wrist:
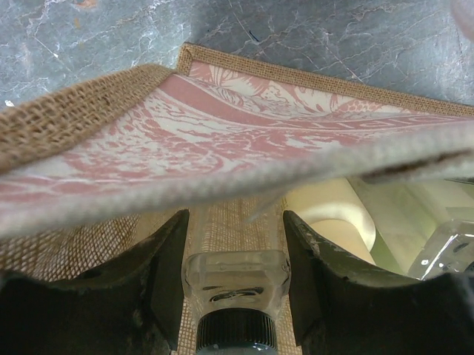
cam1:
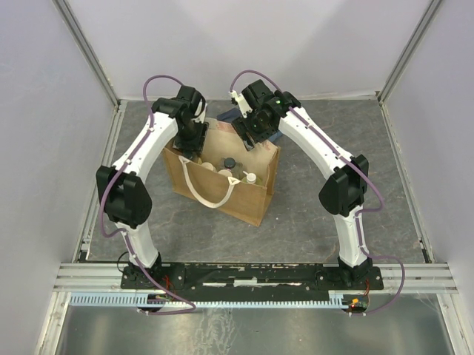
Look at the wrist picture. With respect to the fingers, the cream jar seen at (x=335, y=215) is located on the right.
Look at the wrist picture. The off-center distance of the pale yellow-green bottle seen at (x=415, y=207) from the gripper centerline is 9.8 cm to the right.
